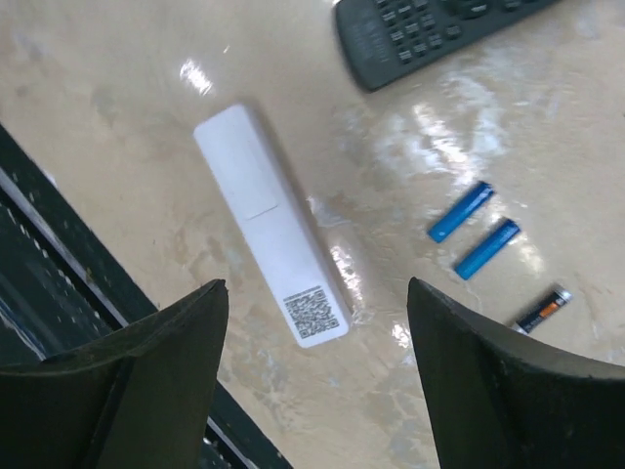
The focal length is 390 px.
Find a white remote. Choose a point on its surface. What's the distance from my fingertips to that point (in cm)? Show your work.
Where the fingertips would meet: at (316, 286), depth ≈ 14.9 cm
White remote: at (257, 191), depth ≈ 22.1 cm
Forward = object depth - fingertip depth = 22.1 - 14.9 = 7.2 cm
Right of the fingertips ≈ -3.5 cm
Down from the fingertips ≈ -4.6 cm
Straight-line distance = sqrt(forward^2 + right^2 + down^2) = sqrt(7.2^2 + (-3.5)^2 + (-4.6)^2) = 9.2 cm
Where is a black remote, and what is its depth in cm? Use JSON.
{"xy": [392, 38], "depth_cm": 18.8}
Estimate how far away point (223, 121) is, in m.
0.22
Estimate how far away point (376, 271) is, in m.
0.24
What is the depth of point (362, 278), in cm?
24.4
